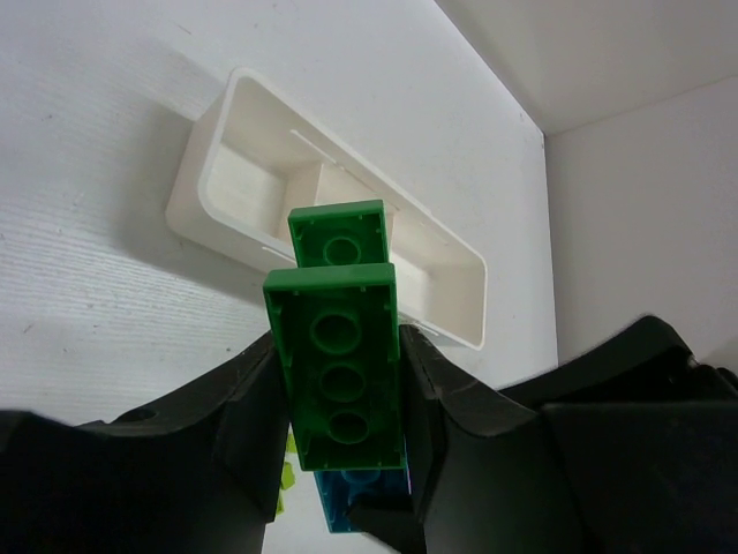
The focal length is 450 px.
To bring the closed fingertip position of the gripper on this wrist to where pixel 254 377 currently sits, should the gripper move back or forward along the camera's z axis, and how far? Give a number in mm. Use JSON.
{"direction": "back", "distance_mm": 54}

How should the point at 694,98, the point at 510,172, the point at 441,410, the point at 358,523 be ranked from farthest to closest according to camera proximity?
the point at 694,98, the point at 510,172, the point at 358,523, the point at 441,410

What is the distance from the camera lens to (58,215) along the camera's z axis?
22.8 cm

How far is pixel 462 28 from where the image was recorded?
26.05 inches

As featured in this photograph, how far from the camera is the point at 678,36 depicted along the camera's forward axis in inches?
26.02

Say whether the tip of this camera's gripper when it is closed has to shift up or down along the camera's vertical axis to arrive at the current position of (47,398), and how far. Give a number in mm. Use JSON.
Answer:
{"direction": "down", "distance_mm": 39}

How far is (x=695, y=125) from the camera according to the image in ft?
2.469

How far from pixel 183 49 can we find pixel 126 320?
7.13 inches

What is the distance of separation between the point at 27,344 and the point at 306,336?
6.75 inches

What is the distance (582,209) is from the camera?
2.775 feet

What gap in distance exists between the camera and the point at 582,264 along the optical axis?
821mm

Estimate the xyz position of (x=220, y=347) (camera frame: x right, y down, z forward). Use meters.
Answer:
(-0.096, 0.041, 0.288)

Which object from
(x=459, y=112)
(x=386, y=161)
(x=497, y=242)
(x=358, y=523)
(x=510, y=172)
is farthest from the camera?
(x=510, y=172)

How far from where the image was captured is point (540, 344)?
0.712 meters

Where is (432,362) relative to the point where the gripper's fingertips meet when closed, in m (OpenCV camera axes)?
(0.020, 0.002, -0.044)

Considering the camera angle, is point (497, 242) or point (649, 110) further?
point (649, 110)

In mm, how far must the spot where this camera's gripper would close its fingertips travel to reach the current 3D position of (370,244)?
30

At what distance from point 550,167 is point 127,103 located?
0.830 metres

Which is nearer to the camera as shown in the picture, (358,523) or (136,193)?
(358,523)

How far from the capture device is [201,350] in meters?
0.278

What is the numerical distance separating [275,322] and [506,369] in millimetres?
544

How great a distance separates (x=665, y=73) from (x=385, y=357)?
0.858m

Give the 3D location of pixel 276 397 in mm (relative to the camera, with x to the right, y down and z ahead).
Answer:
(-23, 28, 110)

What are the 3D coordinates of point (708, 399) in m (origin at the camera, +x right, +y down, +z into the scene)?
(0.109, 0.037, 0.144)

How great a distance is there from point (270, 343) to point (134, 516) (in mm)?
72

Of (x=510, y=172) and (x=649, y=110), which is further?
(x=649, y=110)

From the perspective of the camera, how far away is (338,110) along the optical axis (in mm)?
407
